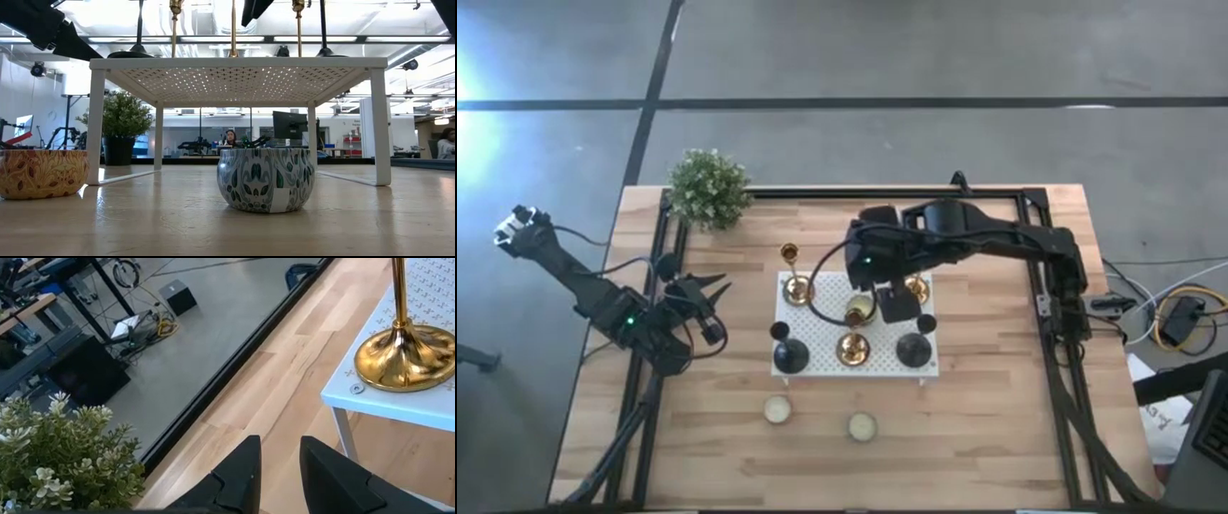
Query: Tell me which way, left or right, the TCP should go for the plant at (37, 457).
Result: Left
Query: How far off is the plant at (37, 457) from whoever took this picture?
Result: 255 millimetres
